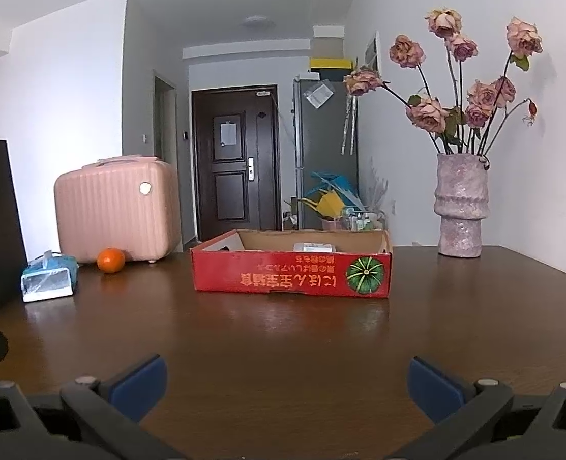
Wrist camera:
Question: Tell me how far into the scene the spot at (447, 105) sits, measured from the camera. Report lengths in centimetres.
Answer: The camera is 134.0 cm from the spot at (447, 105).

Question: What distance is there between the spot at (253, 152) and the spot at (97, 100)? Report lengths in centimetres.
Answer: Just about 259.0 cm.

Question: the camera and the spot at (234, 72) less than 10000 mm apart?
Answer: Yes

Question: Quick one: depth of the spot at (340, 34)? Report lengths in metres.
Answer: Somewhere near 3.750 m.

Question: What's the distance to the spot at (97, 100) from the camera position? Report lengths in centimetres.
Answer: The depth is 283.2 cm.

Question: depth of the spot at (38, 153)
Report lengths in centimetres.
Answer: I'd say 287.6 cm.

